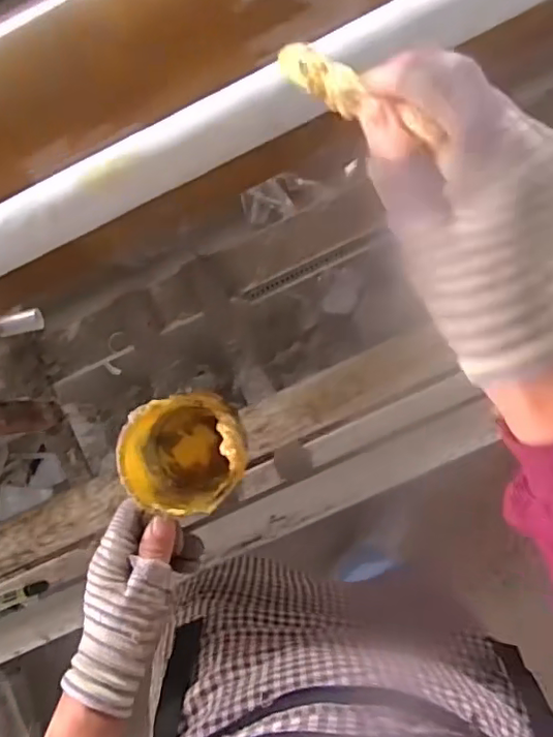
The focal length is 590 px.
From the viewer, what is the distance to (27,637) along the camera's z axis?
0.677 m

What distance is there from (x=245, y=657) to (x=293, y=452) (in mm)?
682

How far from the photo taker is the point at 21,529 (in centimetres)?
51.7

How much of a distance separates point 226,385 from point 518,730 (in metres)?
0.936

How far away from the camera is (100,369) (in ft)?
4.088

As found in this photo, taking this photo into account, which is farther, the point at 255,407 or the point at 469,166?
the point at 255,407

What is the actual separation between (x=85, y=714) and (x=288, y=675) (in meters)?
0.159

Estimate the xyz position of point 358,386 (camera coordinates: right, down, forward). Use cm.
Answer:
(7.2, 1.7, 53.0)

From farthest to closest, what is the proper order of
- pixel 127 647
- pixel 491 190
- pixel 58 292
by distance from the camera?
pixel 58 292, pixel 127 647, pixel 491 190

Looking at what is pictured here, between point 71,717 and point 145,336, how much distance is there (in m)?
0.917

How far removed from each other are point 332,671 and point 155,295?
2.742 ft

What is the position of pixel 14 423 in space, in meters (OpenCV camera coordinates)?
(-0.426, 0.090, 0.934)

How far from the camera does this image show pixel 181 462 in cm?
47.5

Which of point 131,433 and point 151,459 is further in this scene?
point 151,459

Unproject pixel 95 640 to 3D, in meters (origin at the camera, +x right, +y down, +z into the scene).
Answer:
(-0.119, 0.179, 0.372)

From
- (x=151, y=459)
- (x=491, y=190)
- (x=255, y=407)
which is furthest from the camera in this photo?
(x=255, y=407)

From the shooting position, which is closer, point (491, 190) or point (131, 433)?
point (491, 190)

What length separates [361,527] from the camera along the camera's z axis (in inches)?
50.24

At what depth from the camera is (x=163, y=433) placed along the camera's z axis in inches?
18.62

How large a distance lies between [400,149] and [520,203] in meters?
0.051

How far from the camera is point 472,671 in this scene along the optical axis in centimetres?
52.8

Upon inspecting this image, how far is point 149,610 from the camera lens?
0.377 meters

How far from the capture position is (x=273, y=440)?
530mm
